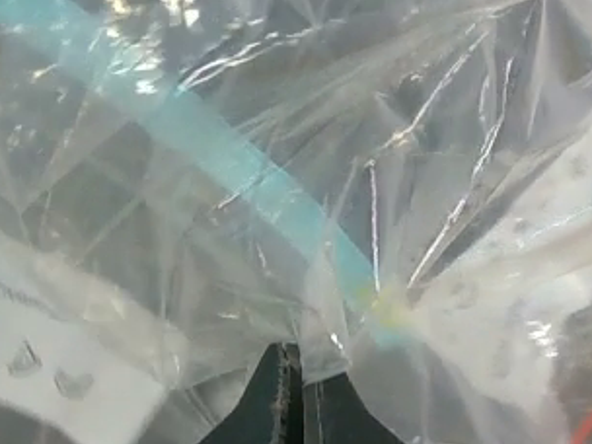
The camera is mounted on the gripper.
which nearer the spot at (439,203) vs the spot at (131,139): the spot at (131,139)
estimated 3D distance, the spot at (509,332) to the spot at (439,203): 0.051m
the spot at (555,170) range from camera: 0.260m
the spot at (94,98)–the spot at (131,139) distance: 0.013m
the spot at (94,98) camera range: 0.188m
